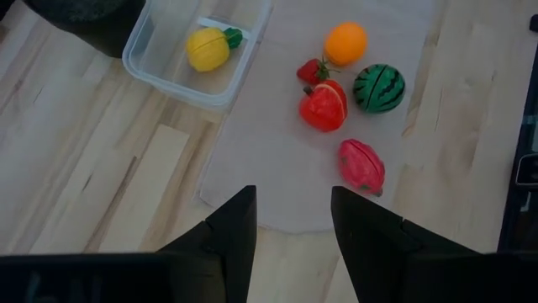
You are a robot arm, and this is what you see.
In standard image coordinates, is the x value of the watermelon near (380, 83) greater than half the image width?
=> yes
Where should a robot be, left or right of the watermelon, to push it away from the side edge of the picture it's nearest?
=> right
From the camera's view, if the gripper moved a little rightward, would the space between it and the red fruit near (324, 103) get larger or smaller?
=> smaller
